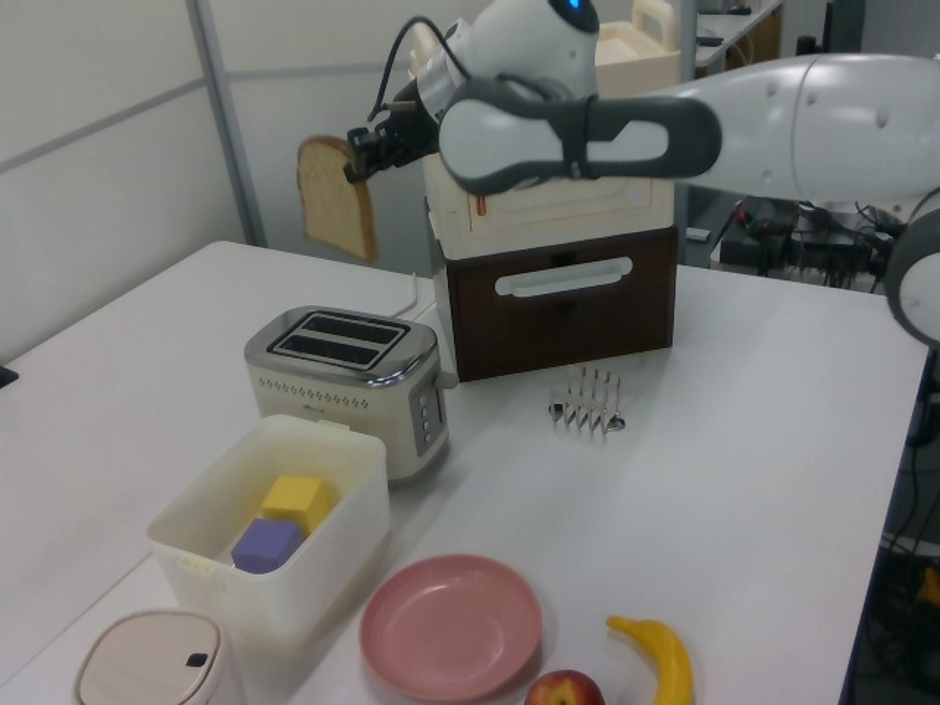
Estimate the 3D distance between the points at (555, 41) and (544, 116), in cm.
11.2
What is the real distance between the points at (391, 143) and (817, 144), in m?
0.475
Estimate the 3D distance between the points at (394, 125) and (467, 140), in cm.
20.8
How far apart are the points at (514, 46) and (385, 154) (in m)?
0.232
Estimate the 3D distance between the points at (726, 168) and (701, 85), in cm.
6.6
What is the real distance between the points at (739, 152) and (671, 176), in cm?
5.3
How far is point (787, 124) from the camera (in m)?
0.655
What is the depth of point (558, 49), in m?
0.805
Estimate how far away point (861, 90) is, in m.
0.625
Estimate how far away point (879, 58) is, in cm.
64.1
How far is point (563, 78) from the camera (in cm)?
81.9
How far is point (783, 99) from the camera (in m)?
0.655
